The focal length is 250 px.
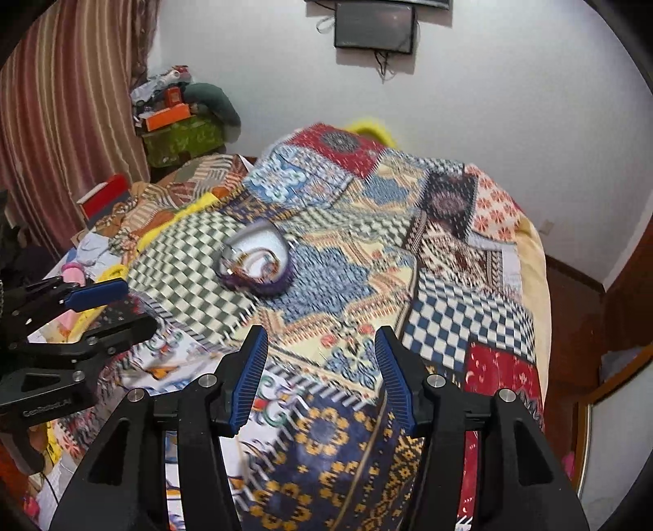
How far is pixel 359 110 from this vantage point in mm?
1171

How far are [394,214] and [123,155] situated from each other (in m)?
1.819

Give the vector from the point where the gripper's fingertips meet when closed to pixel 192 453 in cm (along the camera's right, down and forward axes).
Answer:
(-3.2, 0.9, -8.4)

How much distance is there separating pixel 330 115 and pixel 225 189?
0.793m

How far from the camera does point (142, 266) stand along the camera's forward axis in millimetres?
334

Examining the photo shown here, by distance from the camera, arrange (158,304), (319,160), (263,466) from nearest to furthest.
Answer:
(263,466), (158,304), (319,160)

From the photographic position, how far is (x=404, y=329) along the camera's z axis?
0.248 metres

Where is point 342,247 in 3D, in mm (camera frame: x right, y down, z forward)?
(35, -32, 355)

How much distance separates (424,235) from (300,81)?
1295mm

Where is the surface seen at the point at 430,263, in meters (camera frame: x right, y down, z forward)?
(0.175, -0.010, 0.366)

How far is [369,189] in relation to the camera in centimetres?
58.1

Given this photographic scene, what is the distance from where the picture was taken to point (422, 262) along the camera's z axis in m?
0.361

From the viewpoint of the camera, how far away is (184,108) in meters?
1.114

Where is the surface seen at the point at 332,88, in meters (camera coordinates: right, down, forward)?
(0.079, -0.999, 1.130)

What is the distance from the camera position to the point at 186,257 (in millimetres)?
328

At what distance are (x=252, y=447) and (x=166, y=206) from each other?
3.027 ft

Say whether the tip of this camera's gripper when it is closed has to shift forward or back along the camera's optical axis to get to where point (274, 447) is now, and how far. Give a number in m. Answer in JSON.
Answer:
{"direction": "forward", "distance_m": 0.027}

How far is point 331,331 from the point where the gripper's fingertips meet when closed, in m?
0.110

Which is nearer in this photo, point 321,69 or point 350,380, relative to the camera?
point 350,380

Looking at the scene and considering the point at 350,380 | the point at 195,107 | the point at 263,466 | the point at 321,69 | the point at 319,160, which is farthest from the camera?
the point at 195,107

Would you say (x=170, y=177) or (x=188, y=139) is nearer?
(x=170, y=177)

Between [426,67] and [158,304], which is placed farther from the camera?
[426,67]

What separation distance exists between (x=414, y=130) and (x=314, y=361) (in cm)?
133.6

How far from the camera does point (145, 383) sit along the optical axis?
0.189m

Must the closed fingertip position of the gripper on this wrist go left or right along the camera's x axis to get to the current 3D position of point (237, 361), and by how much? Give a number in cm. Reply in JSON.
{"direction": "left", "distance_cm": 3.1}

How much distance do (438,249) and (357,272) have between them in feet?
0.586

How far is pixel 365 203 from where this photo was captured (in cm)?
54.7
